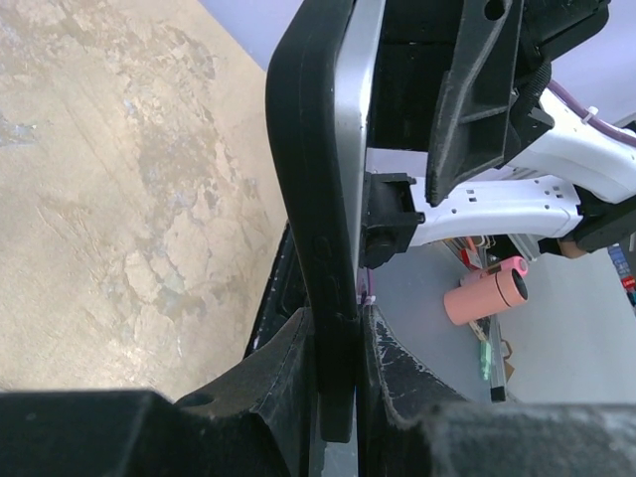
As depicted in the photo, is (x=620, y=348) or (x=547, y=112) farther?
(x=620, y=348)

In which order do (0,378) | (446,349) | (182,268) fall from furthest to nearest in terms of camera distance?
1. (446,349)
2. (182,268)
3. (0,378)

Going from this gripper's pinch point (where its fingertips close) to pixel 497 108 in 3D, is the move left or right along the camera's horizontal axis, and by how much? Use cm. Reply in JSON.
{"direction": "right", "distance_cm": 6.9}

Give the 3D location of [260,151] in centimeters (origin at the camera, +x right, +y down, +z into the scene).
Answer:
(-7.1, -11.1, 55.6)

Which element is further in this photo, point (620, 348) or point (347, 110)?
point (620, 348)

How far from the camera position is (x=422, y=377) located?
0.267 ft

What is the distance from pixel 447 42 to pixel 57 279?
29.8cm

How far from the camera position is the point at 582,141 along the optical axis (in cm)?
33.9

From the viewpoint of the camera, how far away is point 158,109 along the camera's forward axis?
0.455 metres

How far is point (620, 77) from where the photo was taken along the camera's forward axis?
57.9cm

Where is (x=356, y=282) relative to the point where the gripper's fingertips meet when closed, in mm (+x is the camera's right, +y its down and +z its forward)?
(1, -16, -46)

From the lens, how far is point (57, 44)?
0.400 metres

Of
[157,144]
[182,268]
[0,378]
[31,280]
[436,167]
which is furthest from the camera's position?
[157,144]

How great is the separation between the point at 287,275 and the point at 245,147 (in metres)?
0.170

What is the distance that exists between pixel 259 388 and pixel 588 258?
3169 millimetres

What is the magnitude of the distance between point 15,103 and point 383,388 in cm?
38.7

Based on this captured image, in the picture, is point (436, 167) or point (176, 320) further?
point (176, 320)

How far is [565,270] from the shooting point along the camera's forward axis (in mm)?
2720

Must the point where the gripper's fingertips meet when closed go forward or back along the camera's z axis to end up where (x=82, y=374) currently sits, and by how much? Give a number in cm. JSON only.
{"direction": "forward", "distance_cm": 15.7}

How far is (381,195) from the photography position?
0.439 metres

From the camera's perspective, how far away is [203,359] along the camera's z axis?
375mm

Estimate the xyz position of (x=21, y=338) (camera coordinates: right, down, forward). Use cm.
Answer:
(-18.7, 6.3, 28.9)

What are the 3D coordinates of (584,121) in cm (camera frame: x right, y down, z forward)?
(23.4, -10.3, 35.2)

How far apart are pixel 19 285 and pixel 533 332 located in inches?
113.21

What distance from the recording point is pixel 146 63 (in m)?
0.470

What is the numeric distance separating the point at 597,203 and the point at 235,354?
0.405 metres

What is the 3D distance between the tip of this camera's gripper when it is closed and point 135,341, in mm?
247
